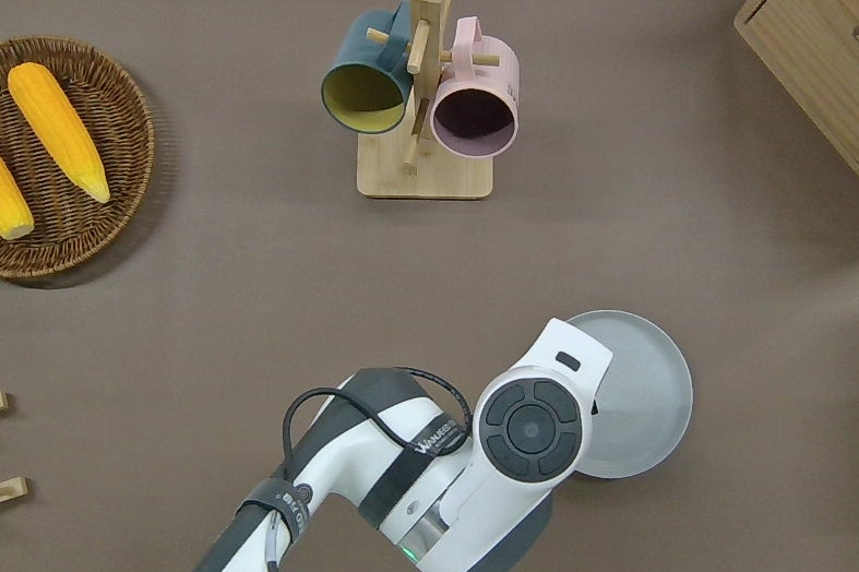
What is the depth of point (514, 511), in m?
0.52
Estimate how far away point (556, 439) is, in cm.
50.5
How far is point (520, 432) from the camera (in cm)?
50.6
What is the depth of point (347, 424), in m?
0.55
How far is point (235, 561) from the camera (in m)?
0.45
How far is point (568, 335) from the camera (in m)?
0.67
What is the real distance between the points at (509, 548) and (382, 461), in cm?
10.9
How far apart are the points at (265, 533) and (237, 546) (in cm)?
1.9
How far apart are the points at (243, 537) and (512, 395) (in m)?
0.19
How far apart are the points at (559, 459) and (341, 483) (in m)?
0.16
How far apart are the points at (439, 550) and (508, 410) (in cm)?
11.5
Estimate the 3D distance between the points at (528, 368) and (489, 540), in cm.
12.3
